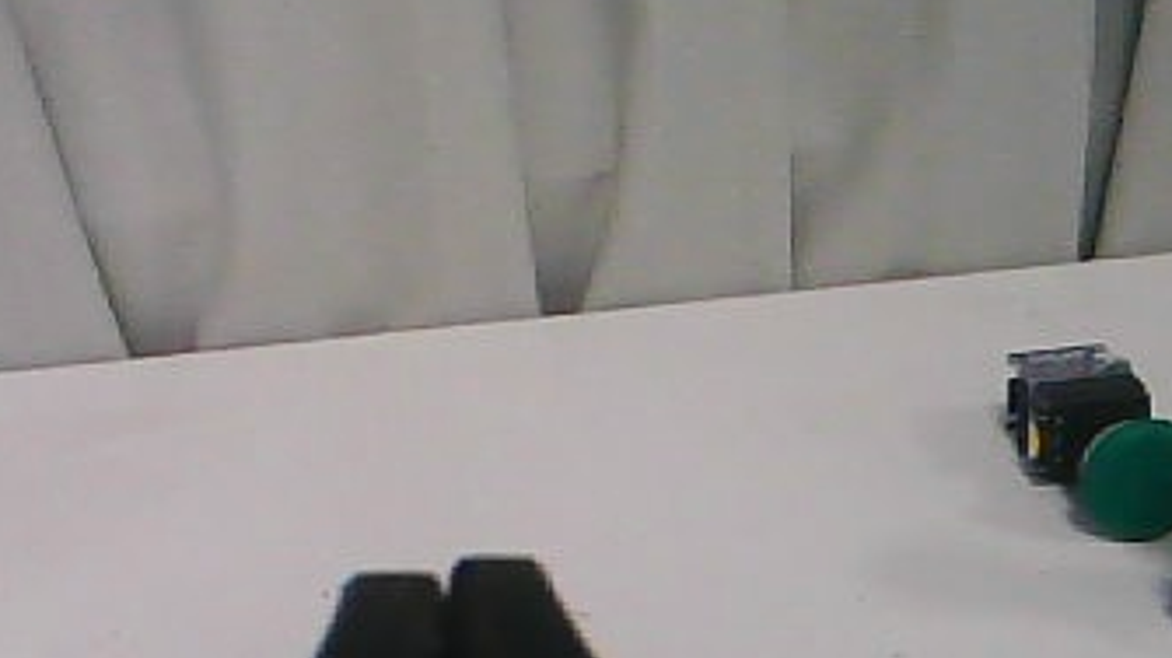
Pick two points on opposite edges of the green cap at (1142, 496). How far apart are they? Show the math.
Physical size ≈ 3.4 cm
Edge pixels: (1142, 421), (1142, 537)
Apparent size = 537 - 421 = 116 px
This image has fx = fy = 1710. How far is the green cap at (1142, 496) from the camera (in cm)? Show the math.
Distance = focal length · physical size / apparent size = 1710 · 3.4 / 116 = 50.1 cm
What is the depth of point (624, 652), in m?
0.49
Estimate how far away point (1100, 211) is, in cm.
70.6
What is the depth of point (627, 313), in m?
0.69
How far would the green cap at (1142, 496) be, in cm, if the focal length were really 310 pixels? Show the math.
Distance = focal length · physical size / apparent size = 310 · 3.4 / 116 = 9.1 cm
